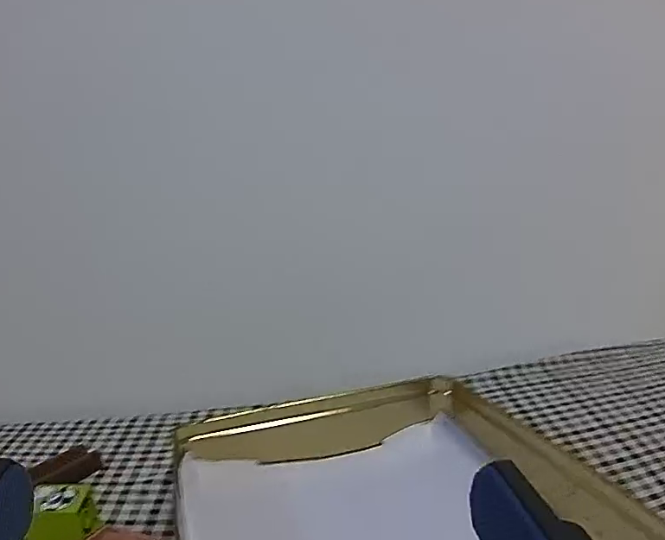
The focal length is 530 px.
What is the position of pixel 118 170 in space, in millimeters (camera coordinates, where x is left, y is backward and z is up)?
(171, -404, 83)

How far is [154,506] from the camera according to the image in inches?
11.34

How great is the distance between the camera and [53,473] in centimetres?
30.3

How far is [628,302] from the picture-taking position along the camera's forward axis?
50.7cm

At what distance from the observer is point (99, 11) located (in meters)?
0.369

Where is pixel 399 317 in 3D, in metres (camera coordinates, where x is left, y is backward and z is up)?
(-0.059, -0.462, -0.041)

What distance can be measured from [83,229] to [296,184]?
18.0 centimetres

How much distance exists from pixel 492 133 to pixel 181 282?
11.62 inches

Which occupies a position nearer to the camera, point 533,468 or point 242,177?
point 533,468

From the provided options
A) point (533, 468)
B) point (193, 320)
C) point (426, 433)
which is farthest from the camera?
point (193, 320)

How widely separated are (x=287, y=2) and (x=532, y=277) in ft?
1.056

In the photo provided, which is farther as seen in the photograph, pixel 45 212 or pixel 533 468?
pixel 45 212

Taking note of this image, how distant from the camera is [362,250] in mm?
445

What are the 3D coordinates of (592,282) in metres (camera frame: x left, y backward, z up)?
(-0.263, -0.493, -0.010)

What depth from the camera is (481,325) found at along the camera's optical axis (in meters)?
0.478

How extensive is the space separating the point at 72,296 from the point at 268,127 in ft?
0.711

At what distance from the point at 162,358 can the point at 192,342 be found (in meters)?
0.030

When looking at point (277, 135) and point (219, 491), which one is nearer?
point (219, 491)

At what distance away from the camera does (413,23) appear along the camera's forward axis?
16.20 inches

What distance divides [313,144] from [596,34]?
30.7cm

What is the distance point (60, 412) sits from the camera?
0.423m

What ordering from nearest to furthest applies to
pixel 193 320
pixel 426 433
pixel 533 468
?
1. pixel 533 468
2. pixel 426 433
3. pixel 193 320

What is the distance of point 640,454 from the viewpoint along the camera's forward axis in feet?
1.028
